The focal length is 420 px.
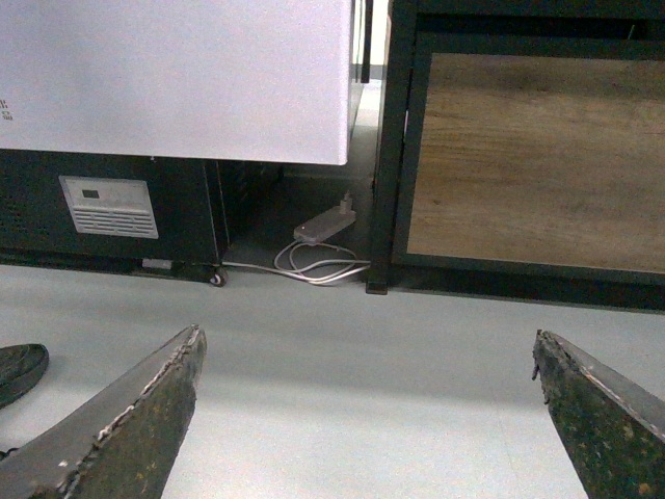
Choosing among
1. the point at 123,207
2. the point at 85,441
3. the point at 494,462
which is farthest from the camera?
the point at 123,207

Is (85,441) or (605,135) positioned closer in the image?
(85,441)

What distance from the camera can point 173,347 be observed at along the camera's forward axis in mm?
85

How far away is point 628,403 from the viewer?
0.072 metres

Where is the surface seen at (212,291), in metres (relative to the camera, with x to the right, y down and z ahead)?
(-0.277, 0.087, 0.961)

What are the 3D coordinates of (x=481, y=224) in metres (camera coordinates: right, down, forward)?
(0.306, -0.061, 0.846)

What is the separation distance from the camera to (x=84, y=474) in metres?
0.059

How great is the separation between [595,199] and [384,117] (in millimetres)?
441

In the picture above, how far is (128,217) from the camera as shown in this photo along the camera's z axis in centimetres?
94.2

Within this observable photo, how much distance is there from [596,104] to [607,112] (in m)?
0.025

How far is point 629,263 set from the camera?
0.870m

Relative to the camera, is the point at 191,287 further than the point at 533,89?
Yes

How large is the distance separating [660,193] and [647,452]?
93.2 cm

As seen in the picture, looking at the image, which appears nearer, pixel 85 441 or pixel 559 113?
pixel 85 441

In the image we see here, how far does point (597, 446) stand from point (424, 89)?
2.391 ft

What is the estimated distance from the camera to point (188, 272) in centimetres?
102.8

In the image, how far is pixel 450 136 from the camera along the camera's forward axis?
0.759 metres

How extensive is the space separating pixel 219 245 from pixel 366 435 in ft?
1.815

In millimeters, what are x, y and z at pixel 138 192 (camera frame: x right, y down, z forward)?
(-425, -134, 906)

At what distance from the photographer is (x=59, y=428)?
2.52 inches

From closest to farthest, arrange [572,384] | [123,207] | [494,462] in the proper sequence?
1. [572,384]
2. [494,462]
3. [123,207]

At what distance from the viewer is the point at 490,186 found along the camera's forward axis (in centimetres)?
80.3

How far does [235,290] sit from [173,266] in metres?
0.178
